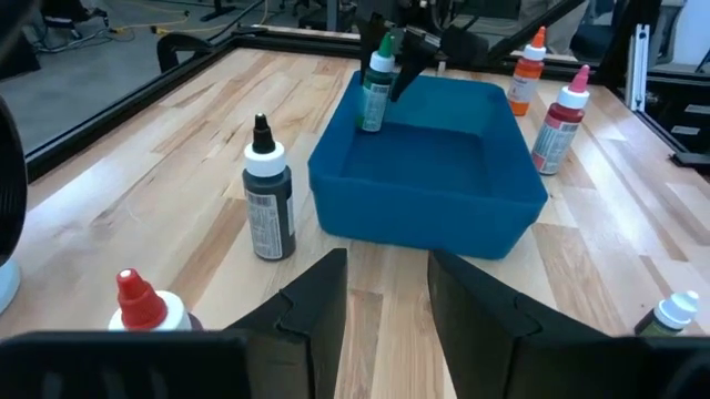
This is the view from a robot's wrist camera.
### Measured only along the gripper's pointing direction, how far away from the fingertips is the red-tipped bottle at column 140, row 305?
1.2 cm

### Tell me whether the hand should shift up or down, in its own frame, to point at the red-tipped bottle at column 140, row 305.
down

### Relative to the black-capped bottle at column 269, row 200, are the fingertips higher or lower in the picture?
lower

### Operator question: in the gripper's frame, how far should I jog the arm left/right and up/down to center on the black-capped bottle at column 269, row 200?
left by 7.3 cm; down by 3.0 cm

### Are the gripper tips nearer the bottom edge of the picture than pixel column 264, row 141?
yes

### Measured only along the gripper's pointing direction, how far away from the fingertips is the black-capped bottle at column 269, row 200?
14.4 cm

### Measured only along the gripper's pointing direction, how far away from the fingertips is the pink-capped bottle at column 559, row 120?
28.8 cm

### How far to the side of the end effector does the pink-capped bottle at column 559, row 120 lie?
right by 20.3 cm

